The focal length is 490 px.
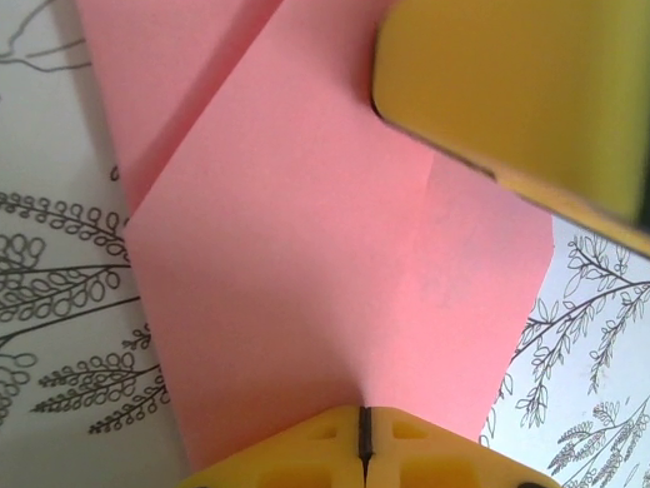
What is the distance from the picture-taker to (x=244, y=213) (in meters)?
0.073

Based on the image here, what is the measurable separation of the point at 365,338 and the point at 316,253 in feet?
0.066

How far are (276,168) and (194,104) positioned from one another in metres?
0.014

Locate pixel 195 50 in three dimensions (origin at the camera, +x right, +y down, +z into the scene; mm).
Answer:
(-17, -26, 66)

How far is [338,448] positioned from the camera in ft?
0.239

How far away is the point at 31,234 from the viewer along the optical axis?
0.063 meters

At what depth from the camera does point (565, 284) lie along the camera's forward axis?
127 millimetres

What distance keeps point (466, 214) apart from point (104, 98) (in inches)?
2.71

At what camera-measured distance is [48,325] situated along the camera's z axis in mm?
66

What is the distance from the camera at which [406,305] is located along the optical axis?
94 millimetres

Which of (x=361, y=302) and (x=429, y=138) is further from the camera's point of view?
(x=361, y=302)

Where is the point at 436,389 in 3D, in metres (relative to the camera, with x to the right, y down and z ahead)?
(0.024, 0.031, 0.103)

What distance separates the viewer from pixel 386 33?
0.068 m

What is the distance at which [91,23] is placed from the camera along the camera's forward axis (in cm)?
6.2

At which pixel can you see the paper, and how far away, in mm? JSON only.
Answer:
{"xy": [326, 252], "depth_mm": 81}
